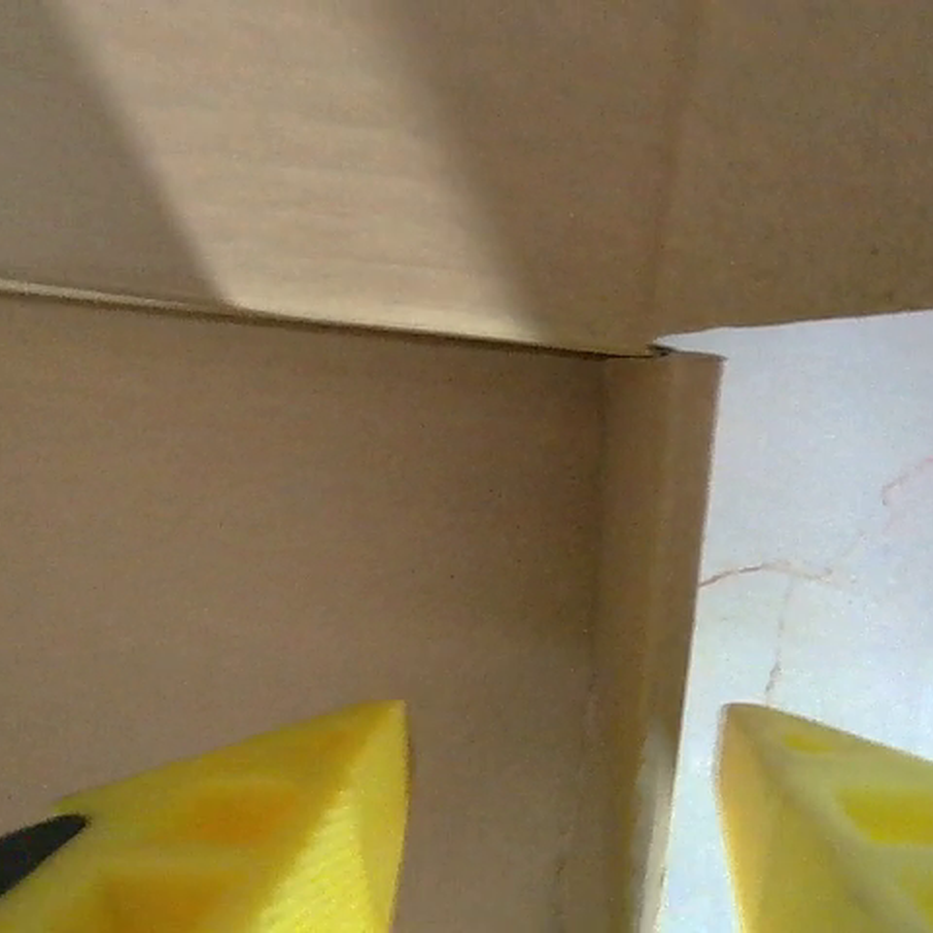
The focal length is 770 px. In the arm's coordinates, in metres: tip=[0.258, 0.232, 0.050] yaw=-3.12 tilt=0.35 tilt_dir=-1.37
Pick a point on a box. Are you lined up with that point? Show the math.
Box: pixel (315, 426)
Going straight down, the gripper lands at: (579, 639)
Offset right in the image: about -0.045 m
Offset up in the image: about 0.036 m
Image right, in the arm's axes = (cos(yaw), sin(yaw)) = (cos(-3.12), sin(-3.12)) = (-1.000, -0.022)
Image up, in the arm's axes = (-sin(yaw), cos(yaw)) = (0.022, -1.000)
Move = offset right * image right + offset up * image up = -0.045 * (-1.000, -0.022) + 0.036 * (0.022, -1.000) = (0.046, -0.035) m
New position = tip + move = (0.258, 0.232) + (0.046, -0.035) = (0.304, 0.197) m
Length of the move = sqrt(0.046^2 + (-0.035)^2) = 0.058 m
Lined up (within 0.02 m)? 0.058 >= 0.02, so no
